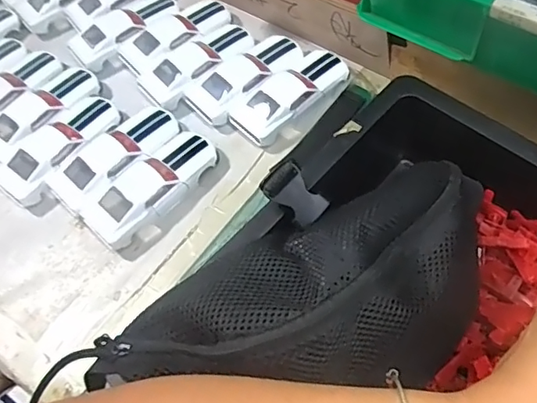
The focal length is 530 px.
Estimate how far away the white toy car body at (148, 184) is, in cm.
49.3
